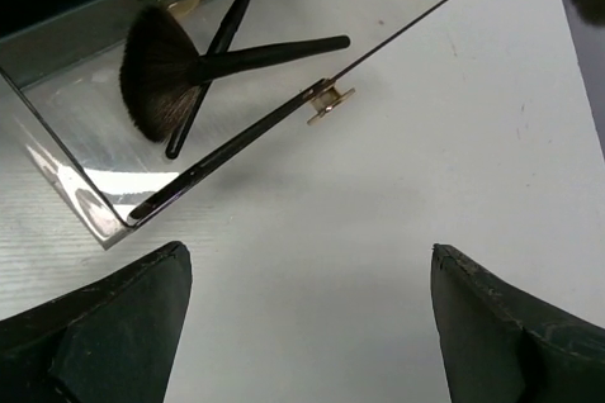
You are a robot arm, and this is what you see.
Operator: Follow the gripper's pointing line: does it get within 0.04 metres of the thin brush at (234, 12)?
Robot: nope
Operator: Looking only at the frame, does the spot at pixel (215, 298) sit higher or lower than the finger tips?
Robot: lower
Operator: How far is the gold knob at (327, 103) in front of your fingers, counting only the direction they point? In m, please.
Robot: about 0.174 metres
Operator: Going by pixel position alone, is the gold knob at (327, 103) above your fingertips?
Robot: yep
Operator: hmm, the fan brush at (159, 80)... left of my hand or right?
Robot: left
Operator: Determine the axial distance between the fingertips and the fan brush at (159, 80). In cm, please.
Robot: about 14.7 centimetres
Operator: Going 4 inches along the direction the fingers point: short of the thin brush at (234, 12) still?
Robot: yep
